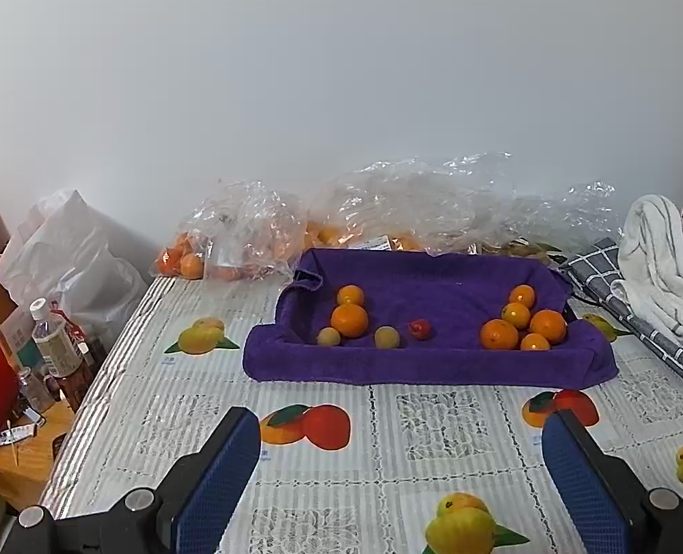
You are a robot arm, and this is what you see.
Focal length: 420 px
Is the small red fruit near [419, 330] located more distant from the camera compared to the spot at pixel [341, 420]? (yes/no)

yes

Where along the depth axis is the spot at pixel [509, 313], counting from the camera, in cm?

45.4 cm

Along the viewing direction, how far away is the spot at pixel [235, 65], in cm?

56.1 cm

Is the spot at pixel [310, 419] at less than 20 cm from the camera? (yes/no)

no

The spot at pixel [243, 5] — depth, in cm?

51.4 cm

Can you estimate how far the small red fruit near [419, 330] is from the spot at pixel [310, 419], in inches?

6.1 in

